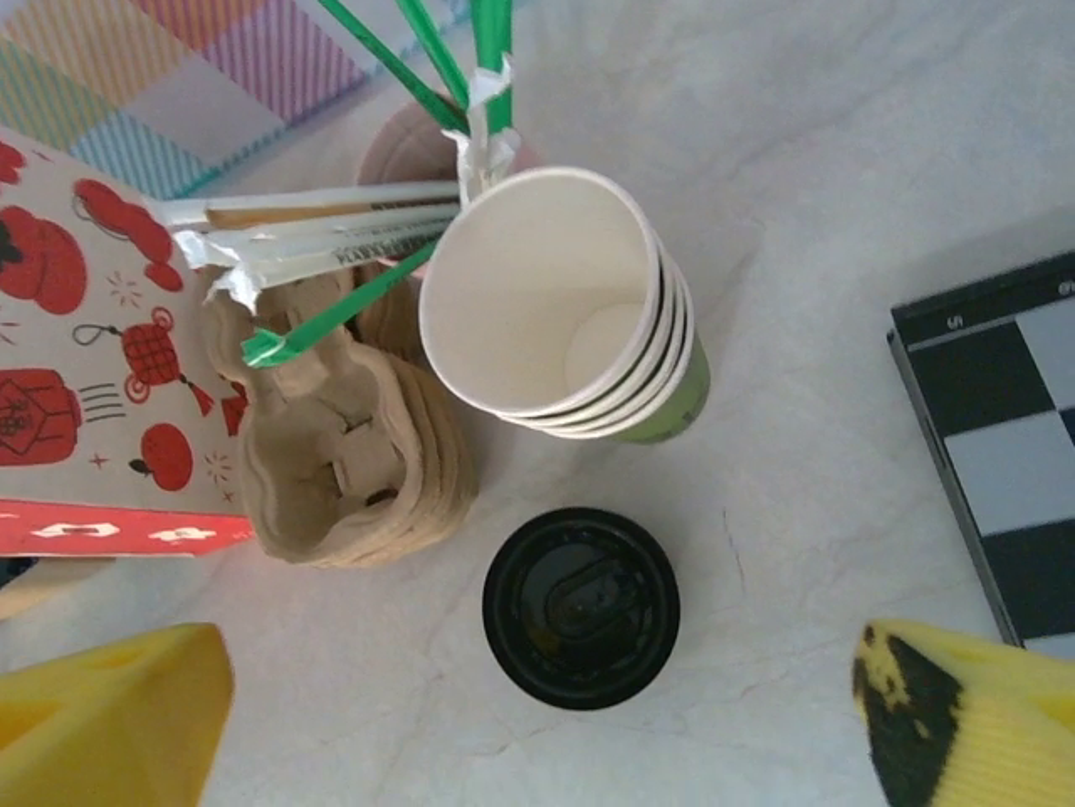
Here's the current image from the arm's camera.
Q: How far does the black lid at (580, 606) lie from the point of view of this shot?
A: I'd say 0.325 metres.
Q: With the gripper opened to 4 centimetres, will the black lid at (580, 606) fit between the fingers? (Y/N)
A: N
